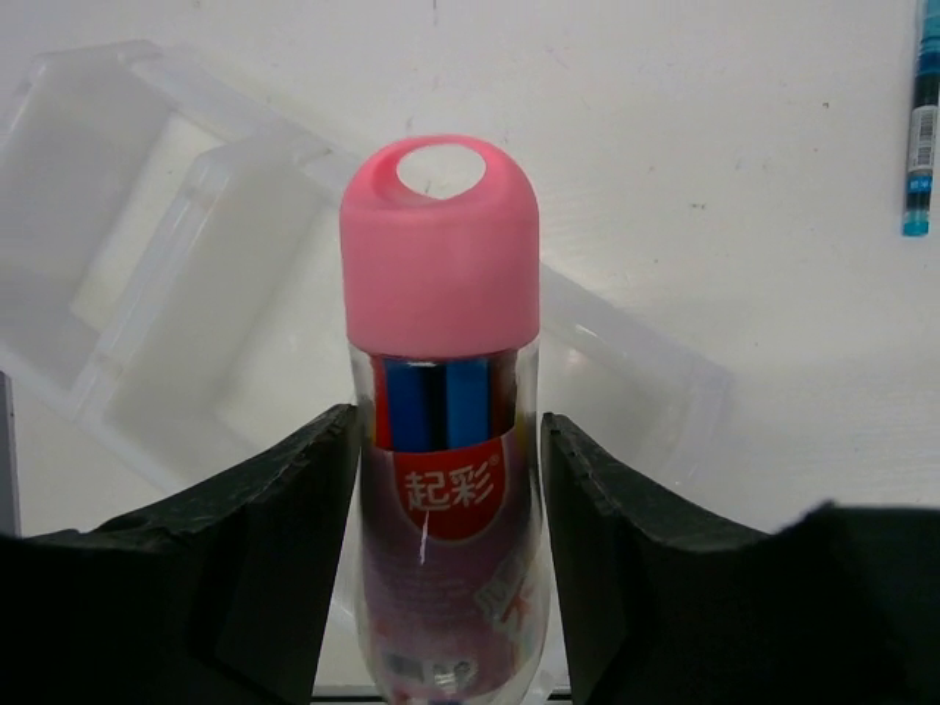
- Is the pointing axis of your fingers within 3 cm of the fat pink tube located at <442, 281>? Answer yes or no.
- no
